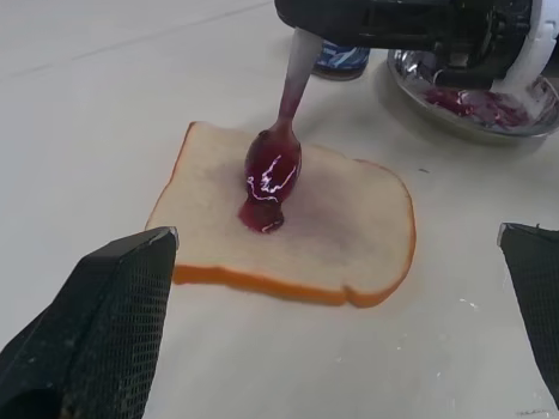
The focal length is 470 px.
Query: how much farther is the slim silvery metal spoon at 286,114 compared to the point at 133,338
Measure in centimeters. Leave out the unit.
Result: 16.0
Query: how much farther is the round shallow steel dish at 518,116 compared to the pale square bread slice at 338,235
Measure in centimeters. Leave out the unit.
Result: 10.6
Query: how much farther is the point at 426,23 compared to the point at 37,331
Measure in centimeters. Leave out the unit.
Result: 13.8
